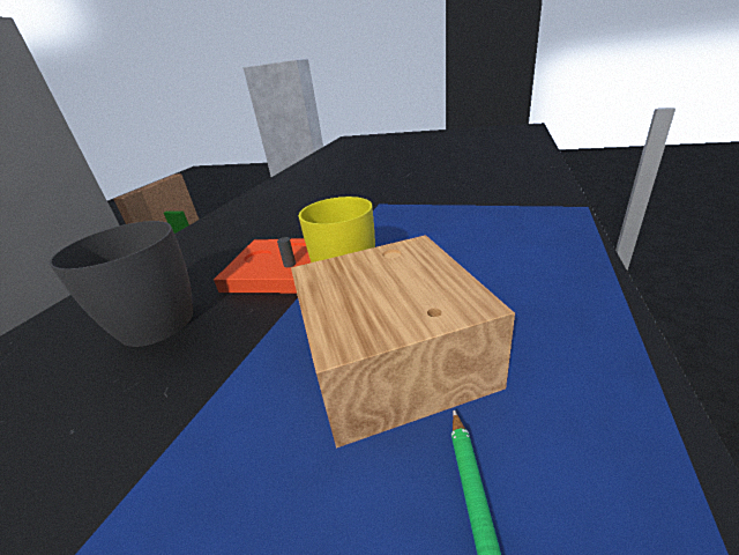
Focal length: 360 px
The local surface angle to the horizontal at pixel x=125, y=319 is 80 degrees.
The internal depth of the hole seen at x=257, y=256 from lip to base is 0.4 cm.
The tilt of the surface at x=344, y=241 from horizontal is 88 degrees.
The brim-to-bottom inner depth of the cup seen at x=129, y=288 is 8.4 cm.
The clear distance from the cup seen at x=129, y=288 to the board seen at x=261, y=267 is 2.8 cm.
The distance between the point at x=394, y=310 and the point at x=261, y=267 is 23.0 cm.
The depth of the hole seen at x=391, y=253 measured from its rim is 0.3 cm.
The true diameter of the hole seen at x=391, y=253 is 1.6 cm.
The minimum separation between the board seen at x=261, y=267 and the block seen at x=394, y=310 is 6.3 cm.
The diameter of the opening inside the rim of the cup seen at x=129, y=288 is 9.3 cm.
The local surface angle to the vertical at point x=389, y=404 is 0 degrees.
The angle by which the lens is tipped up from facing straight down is 59 degrees.
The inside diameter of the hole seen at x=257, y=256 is 3.3 cm.
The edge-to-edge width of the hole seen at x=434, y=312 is 0.9 cm.
